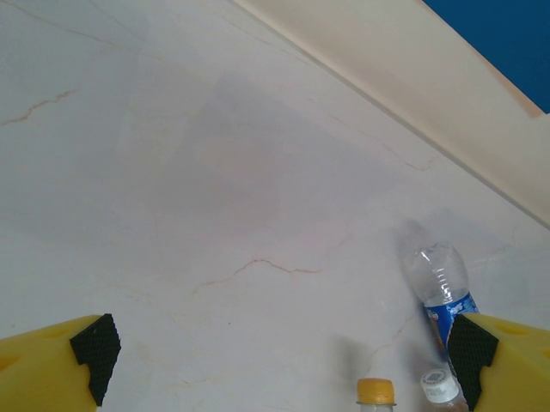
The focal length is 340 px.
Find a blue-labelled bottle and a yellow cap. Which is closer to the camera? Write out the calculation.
Blue-labelled bottle: pixel (436, 270), depth ≈ 36.2 cm
Yellow cap: pixel (373, 390), depth ≈ 27.3 cm
Depths: 27.3 < 36.2
Closer: yellow cap
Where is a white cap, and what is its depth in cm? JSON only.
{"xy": [440, 386], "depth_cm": 31.3}
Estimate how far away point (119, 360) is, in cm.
22.7
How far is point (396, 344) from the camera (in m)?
0.357
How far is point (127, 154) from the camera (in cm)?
28.0
